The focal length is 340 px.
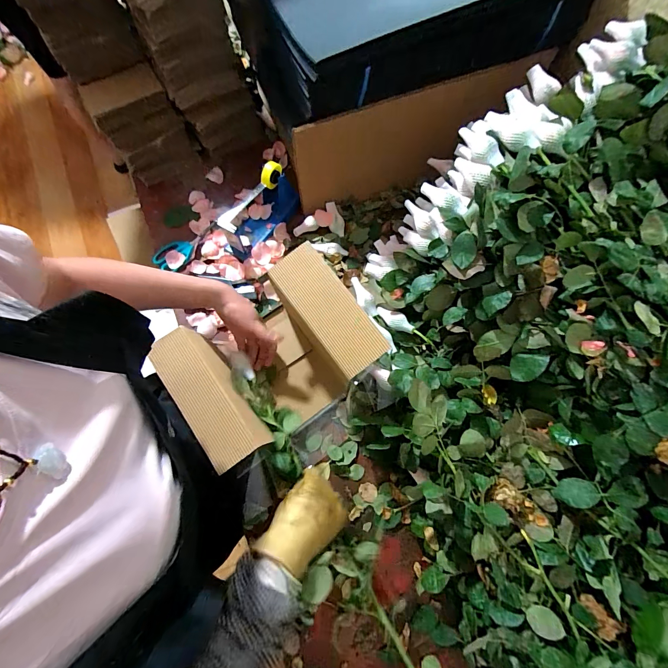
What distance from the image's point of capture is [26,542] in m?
0.18

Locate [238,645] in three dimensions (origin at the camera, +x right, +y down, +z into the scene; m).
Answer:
(-0.101, 0.329, 0.355)

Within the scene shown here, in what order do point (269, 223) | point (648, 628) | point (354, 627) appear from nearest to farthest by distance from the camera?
1. point (648, 628)
2. point (354, 627)
3. point (269, 223)

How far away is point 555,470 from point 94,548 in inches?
21.61

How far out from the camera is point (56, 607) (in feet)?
0.58

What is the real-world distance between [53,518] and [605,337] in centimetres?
56.5

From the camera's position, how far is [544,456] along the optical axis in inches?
19.58

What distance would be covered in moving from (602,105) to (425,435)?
581 millimetres

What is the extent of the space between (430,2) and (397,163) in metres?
0.25

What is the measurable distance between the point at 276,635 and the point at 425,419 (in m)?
0.31

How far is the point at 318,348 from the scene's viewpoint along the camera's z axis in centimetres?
66.2

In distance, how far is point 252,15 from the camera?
56.5cm

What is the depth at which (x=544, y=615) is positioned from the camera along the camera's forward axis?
0.45m

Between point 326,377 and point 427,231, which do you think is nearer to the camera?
point 427,231

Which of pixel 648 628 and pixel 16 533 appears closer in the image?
pixel 16 533

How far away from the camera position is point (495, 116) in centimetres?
52.1

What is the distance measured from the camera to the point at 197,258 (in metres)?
0.74

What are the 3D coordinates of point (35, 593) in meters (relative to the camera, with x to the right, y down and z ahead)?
(-0.153, 0.133, 0.173)

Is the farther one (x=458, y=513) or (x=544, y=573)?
(x=458, y=513)

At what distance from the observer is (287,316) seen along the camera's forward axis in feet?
2.19

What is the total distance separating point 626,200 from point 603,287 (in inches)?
5.02

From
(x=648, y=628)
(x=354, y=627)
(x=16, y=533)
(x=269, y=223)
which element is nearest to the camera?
(x=16, y=533)

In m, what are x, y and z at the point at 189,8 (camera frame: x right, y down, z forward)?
(-0.237, -0.534, 0.553)
